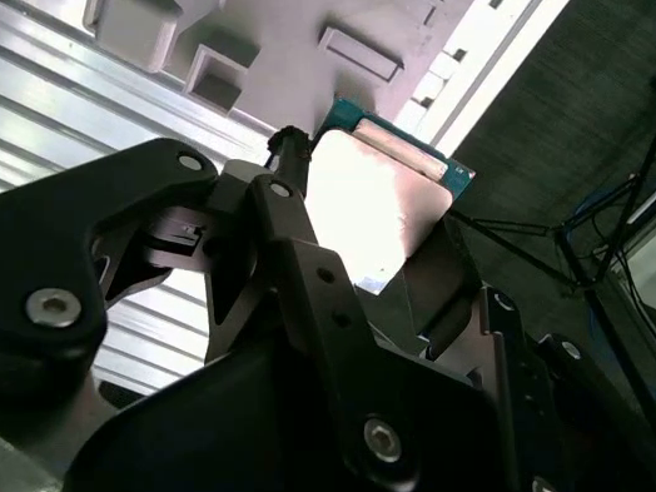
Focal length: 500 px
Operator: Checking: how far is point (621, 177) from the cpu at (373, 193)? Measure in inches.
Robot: 55.1
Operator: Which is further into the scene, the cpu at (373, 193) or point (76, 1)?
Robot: point (76, 1)
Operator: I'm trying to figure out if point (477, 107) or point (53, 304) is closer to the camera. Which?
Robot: point (53, 304)
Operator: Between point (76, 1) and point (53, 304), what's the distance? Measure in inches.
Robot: 13.7
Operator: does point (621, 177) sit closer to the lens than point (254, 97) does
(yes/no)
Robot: No
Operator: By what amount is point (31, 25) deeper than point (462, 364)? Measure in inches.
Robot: 9.3
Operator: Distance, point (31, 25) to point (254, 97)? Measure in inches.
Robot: 6.5
